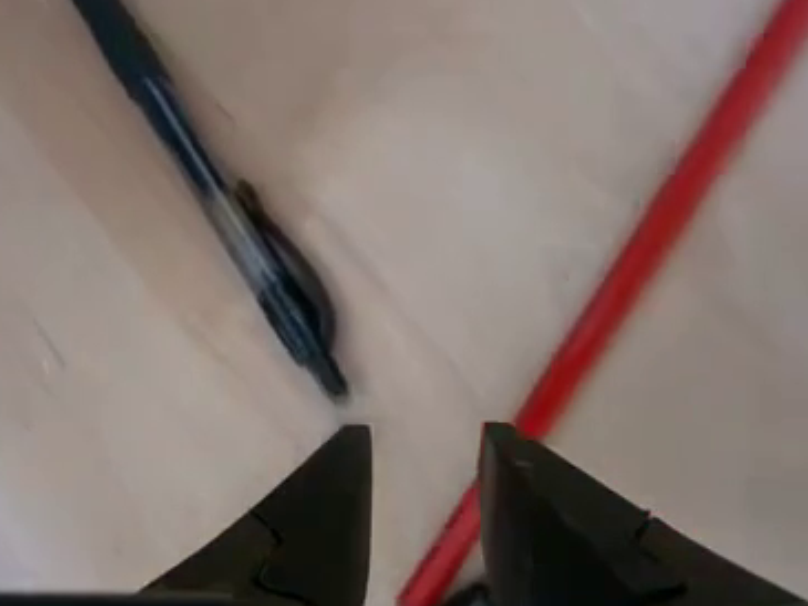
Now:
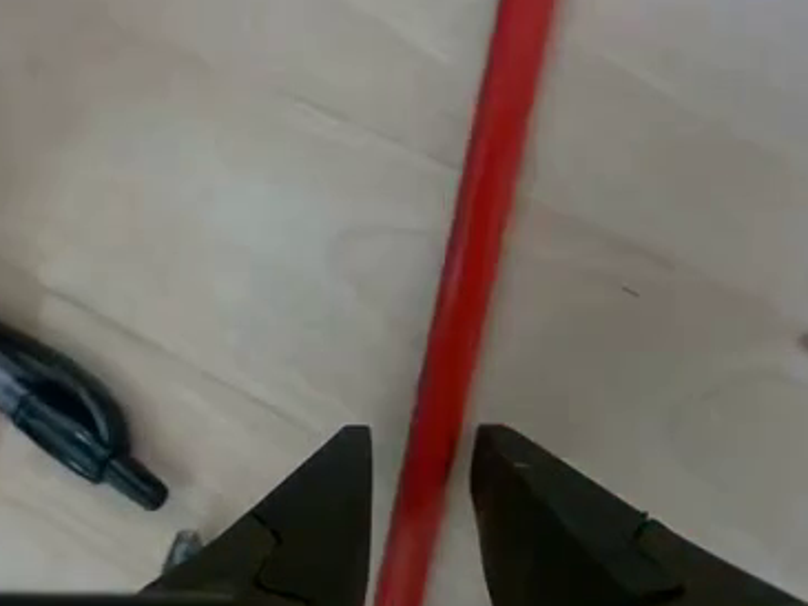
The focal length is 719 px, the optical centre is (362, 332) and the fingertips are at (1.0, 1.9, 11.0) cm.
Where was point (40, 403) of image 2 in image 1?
[283, 291]
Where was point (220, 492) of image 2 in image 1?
[384, 402]
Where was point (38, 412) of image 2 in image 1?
[279, 297]
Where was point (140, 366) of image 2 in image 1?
[361, 290]
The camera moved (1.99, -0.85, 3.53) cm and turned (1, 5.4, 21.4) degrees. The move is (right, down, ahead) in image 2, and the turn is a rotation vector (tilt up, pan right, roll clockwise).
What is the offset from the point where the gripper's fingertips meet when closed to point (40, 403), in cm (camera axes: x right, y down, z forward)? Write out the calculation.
Same point in image 1: (283, 291)
Lens distortion: small
Corrected for the turn = (283, 291) rotated by (-1, -5.4, -21.4) degrees = (208, 348)
Parallax in x = 208 - 40 = 168 px
Pixels from centre = 208 - 362 = -154 px
Depth = (focal length * move right - pixels from centre * move ahead) / parallax = (719 * 1.99 - (-154) * 3.53) / 168 = (1430.81 - (-543.62)) / 168 = 1974.43 / 168 = 11.8 cm
Right of the camera = (x - centre x) * depth / focal length = (40 - 362) * 11.8 / 719 = -5.3 cm
Down from the camera = (y - centre y) * depth / focal length = (403 - 332) * 11.8 / 719 = 1.2 cm
Offset = (right, down, depth) - fingertips = (-5.3, 1.2, 11.8) - (1.0, 1.9, 11.0) = (-6.3, -0.7, 0.8) cm
Is that point where the fingertips would close? no
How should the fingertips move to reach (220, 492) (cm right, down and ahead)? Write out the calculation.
Same point in image 1: (384, 402)
Lens distortion: small
Corrected for the turn = (384, 402) rotated by (-1, -5.4, -21.4) degrees = (344, 414)
Parallax in x = 344 - 220 = 124 px
Pixels from centre = 344 - 362 = -18 px
Depth = (focal length * move right - pixels from centre * move ahead) / parallax = (719 * 1.99 - (-18) * 3.53) / 124 = (1430.81 - (-63.54)) / 124 = 1494.35 / 124 = 12.1 cm
Right of the camera = (x - centre x) * depth / focal length = (220 - 362) * 12.1 / 719 = -2.4 cm
Down from the camera = (y - centre y) * depth / focal length = (492 - 332) * 12.1 / 719 = 2.7 cm
Offset = (right, down, depth) - fingertips = (-2.4, 2.7, 12.1) - (1.0, 1.9, 11.0) = (-3.4, 0.8, 1.1) cm
Is that point where the fingertips would close? maybe
